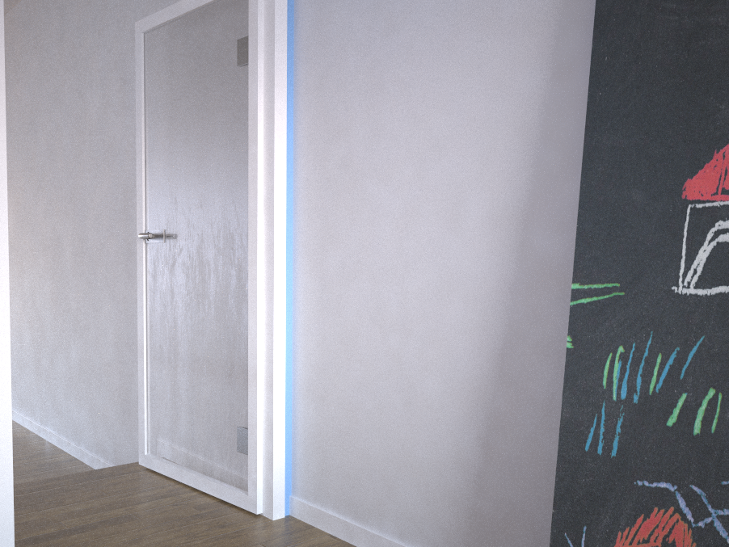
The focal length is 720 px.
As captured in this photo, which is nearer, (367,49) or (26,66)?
(367,49)

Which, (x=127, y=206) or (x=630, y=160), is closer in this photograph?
(x=630, y=160)

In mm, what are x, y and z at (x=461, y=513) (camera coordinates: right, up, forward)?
(289, -712, 2098)

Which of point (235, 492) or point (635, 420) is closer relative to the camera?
point (635, 420)

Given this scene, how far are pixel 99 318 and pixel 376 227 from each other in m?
2.43

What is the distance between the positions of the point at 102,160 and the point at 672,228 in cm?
340

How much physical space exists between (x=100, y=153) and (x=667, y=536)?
3.63 meters

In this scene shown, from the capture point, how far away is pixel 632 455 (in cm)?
152

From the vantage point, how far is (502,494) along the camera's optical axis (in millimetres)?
1989

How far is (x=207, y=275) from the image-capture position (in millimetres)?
2947

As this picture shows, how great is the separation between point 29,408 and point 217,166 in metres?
3.31

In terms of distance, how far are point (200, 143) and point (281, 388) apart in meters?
1.08

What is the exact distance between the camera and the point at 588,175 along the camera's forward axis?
1.67 metres

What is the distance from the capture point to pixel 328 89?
2.56m

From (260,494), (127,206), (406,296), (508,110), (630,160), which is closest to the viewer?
(630,160)

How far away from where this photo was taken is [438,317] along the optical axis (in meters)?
2.17

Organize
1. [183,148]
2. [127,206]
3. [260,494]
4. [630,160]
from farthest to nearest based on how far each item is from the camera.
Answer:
1. [127,206]
2. [183,148]
3. [260,494]
4. [630,160]

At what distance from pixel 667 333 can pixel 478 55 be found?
3.21ft

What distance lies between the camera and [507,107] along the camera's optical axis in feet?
6.51

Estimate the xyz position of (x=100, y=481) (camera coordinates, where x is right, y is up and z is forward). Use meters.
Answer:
(-1.17, -0.92, 3.10)

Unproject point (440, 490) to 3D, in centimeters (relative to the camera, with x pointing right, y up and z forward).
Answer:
(23, -66, 216)

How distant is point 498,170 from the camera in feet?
6.57

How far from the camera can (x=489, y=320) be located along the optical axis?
2024 mm
